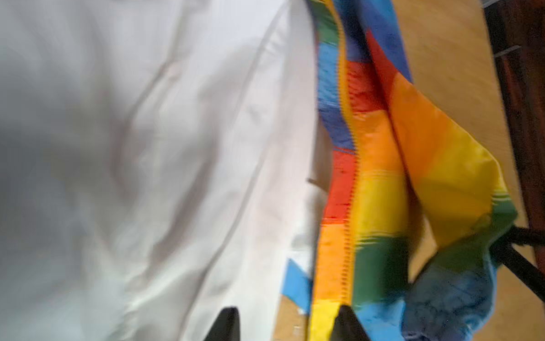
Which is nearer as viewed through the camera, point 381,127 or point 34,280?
point 34,280

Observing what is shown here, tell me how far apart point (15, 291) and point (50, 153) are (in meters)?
0.057

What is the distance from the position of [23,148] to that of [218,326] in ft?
0.418

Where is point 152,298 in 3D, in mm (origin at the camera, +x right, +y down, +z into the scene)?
(-61, 60, 164)

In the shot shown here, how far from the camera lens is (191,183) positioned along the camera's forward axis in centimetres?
16.7

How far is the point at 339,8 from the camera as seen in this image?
0.302m

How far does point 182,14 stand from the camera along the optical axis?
0.158 m

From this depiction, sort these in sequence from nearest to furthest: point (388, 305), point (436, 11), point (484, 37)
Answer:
point (388, 305)
point (436, 11)
point (484, 37)

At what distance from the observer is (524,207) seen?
1.918ft

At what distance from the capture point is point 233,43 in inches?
6.86

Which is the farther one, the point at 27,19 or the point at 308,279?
the point at 308,279

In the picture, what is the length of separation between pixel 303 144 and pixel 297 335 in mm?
136

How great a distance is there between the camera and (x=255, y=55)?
0.616 feet

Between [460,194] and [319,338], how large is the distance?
0.152 meters

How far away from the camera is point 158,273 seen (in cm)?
16.4

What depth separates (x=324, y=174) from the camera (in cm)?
26.0

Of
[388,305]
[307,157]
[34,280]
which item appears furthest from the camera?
[388,305]

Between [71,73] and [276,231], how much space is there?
0.493 feet

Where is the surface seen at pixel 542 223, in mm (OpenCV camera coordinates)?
(503, 91, 561)

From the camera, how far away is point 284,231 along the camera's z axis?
8.84 inches

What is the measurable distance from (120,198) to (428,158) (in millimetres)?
235

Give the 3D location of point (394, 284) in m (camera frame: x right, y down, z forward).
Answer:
(0.112, 0.096, 0.285)

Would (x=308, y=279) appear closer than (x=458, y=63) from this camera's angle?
Yes
